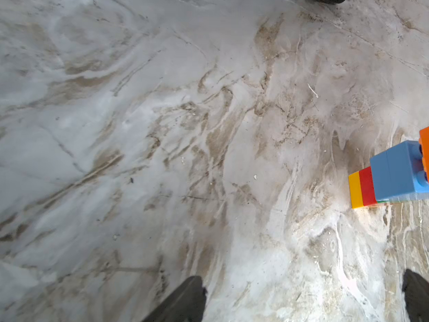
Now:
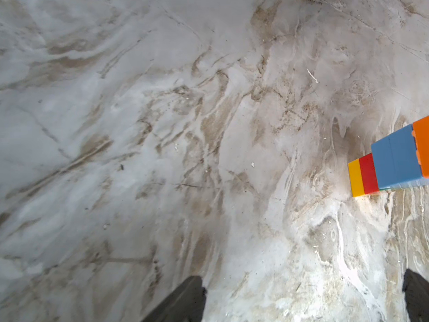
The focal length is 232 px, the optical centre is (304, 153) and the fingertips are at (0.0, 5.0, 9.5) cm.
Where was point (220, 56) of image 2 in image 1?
[225, 73]
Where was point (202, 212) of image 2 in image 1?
[206, 223]
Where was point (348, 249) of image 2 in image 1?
[348, 259]
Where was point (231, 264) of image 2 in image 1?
[233, 274]
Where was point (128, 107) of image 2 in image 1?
[138, 122]
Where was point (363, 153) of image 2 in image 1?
[362, 165]
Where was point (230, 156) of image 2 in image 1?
[233, 168]
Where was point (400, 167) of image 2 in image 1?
[398, 178]
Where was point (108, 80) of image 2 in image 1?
[120, 98]
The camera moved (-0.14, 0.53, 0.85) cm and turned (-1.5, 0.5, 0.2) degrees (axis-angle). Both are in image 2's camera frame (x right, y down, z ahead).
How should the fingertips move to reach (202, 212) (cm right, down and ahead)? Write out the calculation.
In image 1: (206, 223)
Lens distortion: small
Without the rotation = (206, 223) rotated by (1.5, -0.5, -0.2) degrees = (205, 217)
Shift in y = 217 - 212 = 5 px, too small to triangulate
Estimated depth ≈ 17.3 cm
Right of the camera ≈ -7.6 cm
Down from the camera ≈ 4.1 cm
From the fingertips = (right, down, depth) - fingertips = (-7.6, 4.1, 17.3) - (0.0, 5.0, 9.5) = (-7.6, -0.9, 7.8) cm
Between the fingers? no
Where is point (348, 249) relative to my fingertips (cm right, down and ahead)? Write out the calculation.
In image 1: (348, 259)
Lens distortion: small
Without the rotation = (348, 259) rotated by (1.5, -0.5, -0.2) degrees = (346, 251)
Shift in x = 346 - 348 = -2 px, too small to triangulate
Estimated depth ≈ 20.9 cm
Right of the camera ≈ 4.0 cm
Down from the camera ≈ 8.1 cm
From the fingertips = (right, down, depth) - fingertips = (4.0, 8.1, 20.9) - (0.0, 5.0, 9.5) = (4.0, 3.1, 11.4) cm
Between the fingers? no
